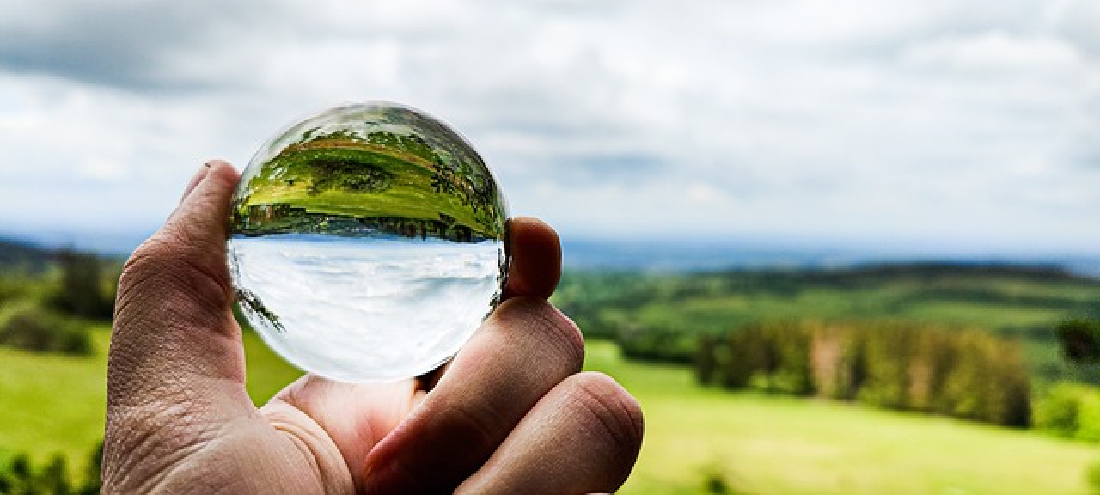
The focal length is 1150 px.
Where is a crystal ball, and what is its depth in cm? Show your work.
Location: (368, 243)
Edge pixels: (241, 308), (495, 181)
Apparent span = sqrt((495 - 241)^2 + (308 - 181)^2) = 284 px
Real span: about 6.5 cm
Depth = focal length * real span / apparent span = 1150 * 6.5 / 284 = 26.3 cm
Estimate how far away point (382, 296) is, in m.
0.26
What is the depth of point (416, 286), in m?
0.26
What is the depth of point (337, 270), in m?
0.26
